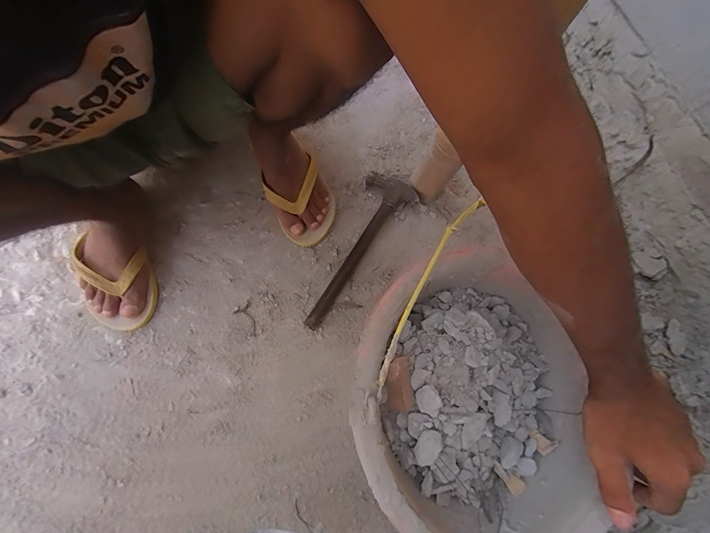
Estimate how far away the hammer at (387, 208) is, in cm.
53.7
